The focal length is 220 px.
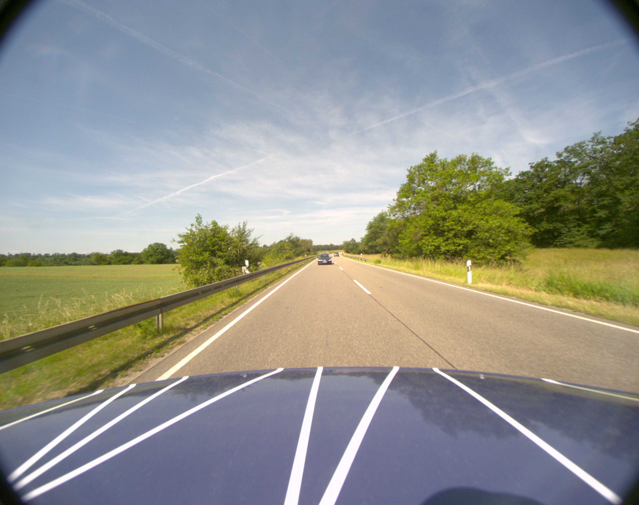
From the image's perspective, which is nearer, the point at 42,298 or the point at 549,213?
the point at 42,298

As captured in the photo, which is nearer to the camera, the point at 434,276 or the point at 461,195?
the point at 434,276

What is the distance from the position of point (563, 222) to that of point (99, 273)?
9779cm

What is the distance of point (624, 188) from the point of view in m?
38.8

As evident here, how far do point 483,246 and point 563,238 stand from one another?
146 feet

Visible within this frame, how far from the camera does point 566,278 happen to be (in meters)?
7.66

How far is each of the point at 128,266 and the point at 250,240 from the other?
6604 centimetres

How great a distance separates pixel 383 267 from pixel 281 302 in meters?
16.6

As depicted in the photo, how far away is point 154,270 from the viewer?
51.8 m

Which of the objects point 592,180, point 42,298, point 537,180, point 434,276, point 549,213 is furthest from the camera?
point 549,213

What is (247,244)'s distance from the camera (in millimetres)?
18477

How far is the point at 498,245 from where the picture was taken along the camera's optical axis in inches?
892

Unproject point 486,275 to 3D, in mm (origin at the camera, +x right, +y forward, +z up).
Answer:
(8636, 11704, -1040)

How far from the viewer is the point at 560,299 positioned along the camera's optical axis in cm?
731

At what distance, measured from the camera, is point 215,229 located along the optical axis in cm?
1749

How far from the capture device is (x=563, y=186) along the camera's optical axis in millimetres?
50189

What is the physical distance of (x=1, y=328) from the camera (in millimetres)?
12237

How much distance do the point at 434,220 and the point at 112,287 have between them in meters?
39.0

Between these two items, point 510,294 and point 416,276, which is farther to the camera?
point 416,276

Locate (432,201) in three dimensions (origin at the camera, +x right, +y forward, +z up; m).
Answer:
(12.73, 25.55, 6.14)

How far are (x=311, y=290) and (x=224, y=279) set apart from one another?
959 centimetres

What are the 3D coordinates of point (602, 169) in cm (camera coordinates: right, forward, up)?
(5291, 4217, 1601)

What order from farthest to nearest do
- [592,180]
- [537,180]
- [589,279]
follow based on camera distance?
[537,180], [592,180], [589,279]
